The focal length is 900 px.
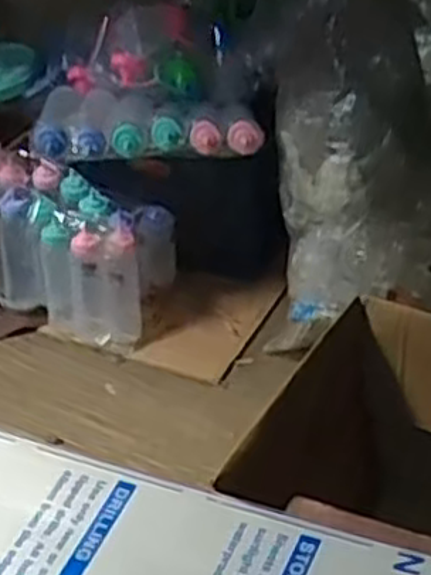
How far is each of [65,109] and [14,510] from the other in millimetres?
861

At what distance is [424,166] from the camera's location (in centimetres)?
146.5

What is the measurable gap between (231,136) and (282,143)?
3.35 inches

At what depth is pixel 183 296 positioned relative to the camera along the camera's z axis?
1.698 meters

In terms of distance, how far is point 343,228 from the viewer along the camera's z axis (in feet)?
4.781

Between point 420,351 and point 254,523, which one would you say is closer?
point 254,523

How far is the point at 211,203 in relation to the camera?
1.562 meters

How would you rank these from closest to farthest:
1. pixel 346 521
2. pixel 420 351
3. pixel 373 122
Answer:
pixel 346 521 → pixel 420 351 → pixel 373 122

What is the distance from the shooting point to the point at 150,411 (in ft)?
5.005

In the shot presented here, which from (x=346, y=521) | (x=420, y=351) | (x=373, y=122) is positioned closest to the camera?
(x=346, y=521)

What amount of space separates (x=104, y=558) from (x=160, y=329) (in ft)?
3.254

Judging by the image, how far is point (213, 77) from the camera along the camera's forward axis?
5.194 ft

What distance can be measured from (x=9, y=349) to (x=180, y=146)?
1.665 feet

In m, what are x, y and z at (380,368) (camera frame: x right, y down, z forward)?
(0.206, 0.101, 1.112)

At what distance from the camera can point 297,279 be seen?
5.010ft

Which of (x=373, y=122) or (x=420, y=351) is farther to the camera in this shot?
(x=373, y=122)

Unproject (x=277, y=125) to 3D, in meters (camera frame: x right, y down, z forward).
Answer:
(0.101, -0.253, 1.486)

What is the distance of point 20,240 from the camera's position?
1668 mm

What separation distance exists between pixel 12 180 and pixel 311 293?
0.562 m

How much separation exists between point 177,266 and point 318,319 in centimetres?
29.3

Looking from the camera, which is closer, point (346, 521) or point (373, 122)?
point (346, 521)

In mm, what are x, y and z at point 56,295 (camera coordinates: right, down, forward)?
(-285, 19, 1693)

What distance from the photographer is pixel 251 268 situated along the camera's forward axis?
1635 millimetres
